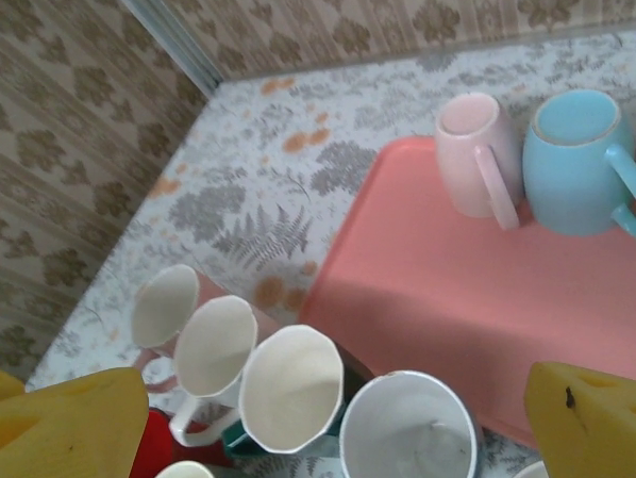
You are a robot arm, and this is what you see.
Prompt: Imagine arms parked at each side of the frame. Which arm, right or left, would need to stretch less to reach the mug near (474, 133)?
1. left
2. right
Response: 2

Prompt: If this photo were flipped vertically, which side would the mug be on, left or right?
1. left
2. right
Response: 2

